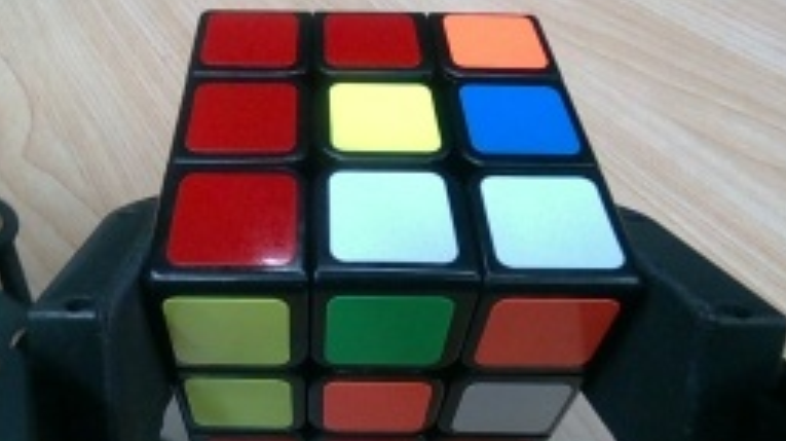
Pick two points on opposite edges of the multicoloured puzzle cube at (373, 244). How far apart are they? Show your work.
Physical size ~ 4.9 cm
Endpoints: (156, 242), (627, 248)
Size in the image = sqrt((627 - 156)**2 + (248 - 242)**2) = 471 px
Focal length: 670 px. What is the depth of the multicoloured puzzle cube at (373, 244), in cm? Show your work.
Depth = focal length * physical size / size in the image = 670 * 4.9 / 471 = 7.0 cm
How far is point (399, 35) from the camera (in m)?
0.094
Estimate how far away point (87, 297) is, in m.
0.062
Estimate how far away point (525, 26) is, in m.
0.094
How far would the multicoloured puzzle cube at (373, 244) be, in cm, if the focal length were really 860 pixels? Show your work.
Depth = focal length * physical size / size in the image = 860 * 4.9 / 471 = 8.9 cm
